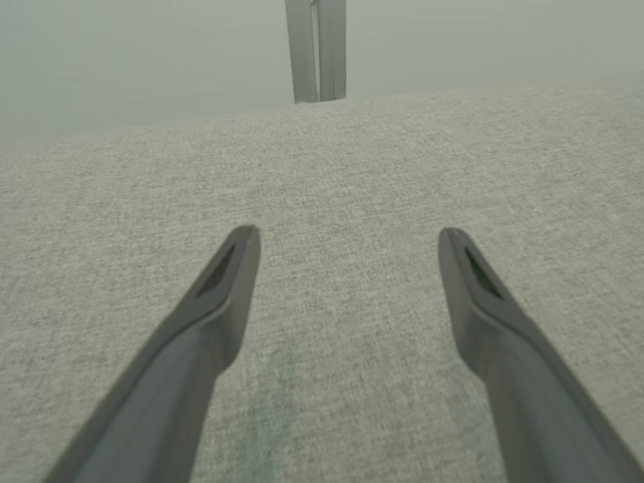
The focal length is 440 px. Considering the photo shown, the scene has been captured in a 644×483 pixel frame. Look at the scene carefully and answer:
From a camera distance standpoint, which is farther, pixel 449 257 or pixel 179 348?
pixel 449 257

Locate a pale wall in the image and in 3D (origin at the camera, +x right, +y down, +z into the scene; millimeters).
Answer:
(34, 19), at (-321, -248, 470)

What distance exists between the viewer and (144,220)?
17.8cm

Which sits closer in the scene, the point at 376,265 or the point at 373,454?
the point at 373,454

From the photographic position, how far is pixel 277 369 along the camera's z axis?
0.398ft

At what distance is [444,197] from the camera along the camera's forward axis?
0.591 feet

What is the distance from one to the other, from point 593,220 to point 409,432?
4.52 inches

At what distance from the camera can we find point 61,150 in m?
0.248

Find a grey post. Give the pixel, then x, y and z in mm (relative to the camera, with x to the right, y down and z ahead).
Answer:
(313,1), at (-11, -302, 526)

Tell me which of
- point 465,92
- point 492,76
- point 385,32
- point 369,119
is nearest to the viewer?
point 369,119

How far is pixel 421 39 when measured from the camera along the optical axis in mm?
584

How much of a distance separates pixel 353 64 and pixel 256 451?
570mm

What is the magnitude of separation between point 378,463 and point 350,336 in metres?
0.036

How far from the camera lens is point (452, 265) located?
9.3 cm

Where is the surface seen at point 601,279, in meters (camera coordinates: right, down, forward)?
(0.092, 0.012, 0.140)

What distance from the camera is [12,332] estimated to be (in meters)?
0.136

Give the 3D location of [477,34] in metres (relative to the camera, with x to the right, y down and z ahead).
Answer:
(0.223, -0.298, 0.597)

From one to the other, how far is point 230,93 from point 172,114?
81 mm

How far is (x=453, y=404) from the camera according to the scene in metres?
0.111
